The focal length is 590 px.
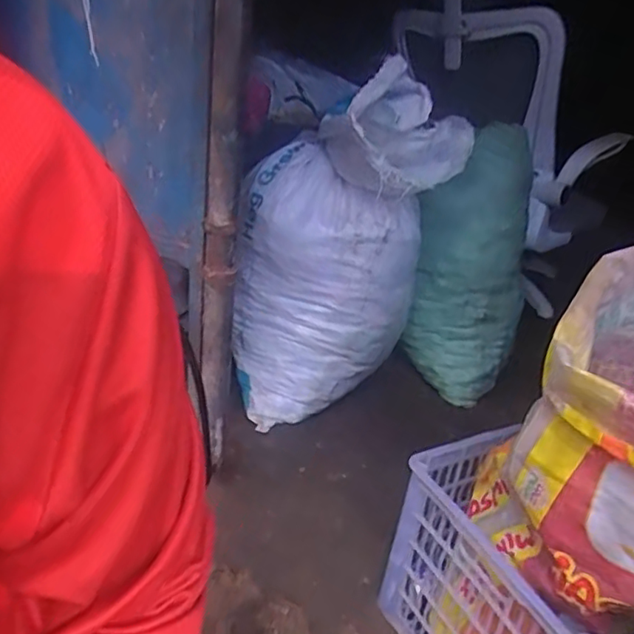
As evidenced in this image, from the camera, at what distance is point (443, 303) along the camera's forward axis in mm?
1283

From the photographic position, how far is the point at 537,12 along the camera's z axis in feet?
3.130

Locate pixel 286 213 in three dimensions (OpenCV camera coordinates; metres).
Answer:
(-0.053, -0.178, 1.015)

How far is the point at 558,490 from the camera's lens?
0.528 metres

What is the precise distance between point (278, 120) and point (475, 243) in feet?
1.519

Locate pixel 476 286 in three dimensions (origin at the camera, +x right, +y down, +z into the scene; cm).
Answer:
(32.8, -6.3, 121.8)

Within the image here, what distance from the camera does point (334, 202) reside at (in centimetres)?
100.2

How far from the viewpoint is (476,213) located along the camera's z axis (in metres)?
1.144

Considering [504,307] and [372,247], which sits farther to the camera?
[504,307]

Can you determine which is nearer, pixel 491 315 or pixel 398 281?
pixel 398 281

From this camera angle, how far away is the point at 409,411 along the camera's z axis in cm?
128.6

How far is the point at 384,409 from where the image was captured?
1.273 m

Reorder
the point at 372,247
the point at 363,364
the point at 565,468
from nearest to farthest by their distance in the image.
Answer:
the point at 565,468
the point at 372,247
the point at 363,364

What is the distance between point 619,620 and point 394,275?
67.5cm

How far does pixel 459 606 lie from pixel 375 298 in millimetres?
564

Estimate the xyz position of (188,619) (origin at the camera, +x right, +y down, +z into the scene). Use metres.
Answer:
(-0.067, 0.157, 0.307)

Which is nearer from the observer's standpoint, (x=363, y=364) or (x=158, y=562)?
(x=158, y=562)

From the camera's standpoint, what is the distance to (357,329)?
44.79 inches

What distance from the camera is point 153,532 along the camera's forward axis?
0.869 feet

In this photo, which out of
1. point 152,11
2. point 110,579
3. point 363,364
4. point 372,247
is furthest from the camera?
point 363,364

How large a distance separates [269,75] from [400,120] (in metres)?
0.377

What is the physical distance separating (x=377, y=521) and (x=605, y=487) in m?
0.575

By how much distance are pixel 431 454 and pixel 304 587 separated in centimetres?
31.2
